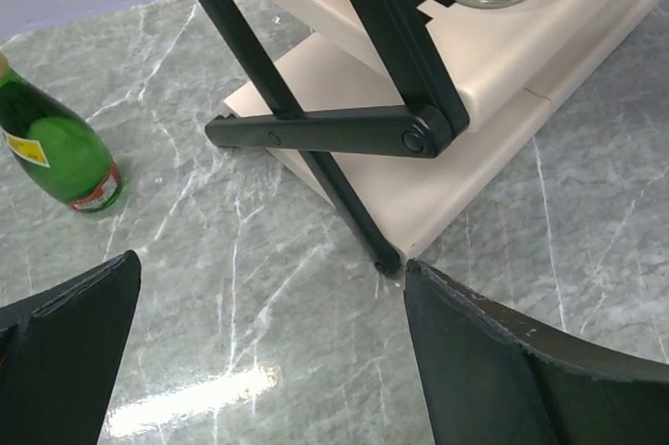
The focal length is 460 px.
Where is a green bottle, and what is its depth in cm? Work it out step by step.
Location: (52, 144)
Opposite edges: (12, 150), (60, 102)
Size in the image = √((60 − 12)² + (150 − 102)²) = 68 px
Actual size ≈ 5.3 cm
Distance from the camera = focal length × actual size / size in the image = 460 × 5.3 / 68 = 35.9 cm
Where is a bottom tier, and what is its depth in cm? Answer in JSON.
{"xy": [413, 197], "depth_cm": 42.0}
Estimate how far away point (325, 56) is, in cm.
50.1
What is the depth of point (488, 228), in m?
0.431
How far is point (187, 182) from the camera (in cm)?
47.0
